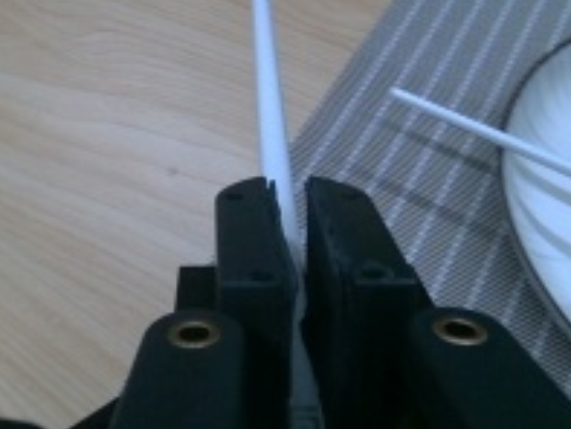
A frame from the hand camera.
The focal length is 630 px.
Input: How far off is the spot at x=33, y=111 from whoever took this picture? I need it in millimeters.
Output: 272 mm
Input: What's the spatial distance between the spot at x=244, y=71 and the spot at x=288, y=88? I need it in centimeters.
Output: 2.2 cm
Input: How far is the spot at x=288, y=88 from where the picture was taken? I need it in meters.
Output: 0.280 m
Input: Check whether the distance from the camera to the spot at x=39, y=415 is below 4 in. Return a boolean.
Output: false
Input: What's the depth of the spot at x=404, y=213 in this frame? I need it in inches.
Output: 9.8 in
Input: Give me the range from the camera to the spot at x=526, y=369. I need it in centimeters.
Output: 6.7 cm
